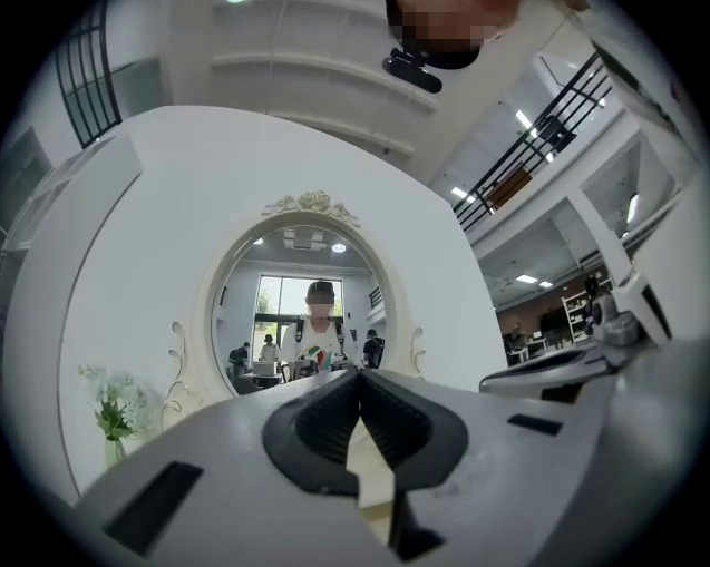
* **depth reading for the spot at pixel (380, 218) (meters):** 0.616
* **excess range of the spot at pixel (492, 235) relative to the spot at pixel (392, 176) (meters):** 1.404
* **closer: the spot at pixel (330, 196) or the spot at pixel (232, 231):** spot at pixel (232, 231)
* **the spot at pixel (485, 315) distance from lens (meters):** 0.681
* **range the spot at pixel (492, 235) to the spot at pixel (485, 315) (meters):** 2.511
* **depth at the spot at pixel (204, 255) (meters):** 0.343
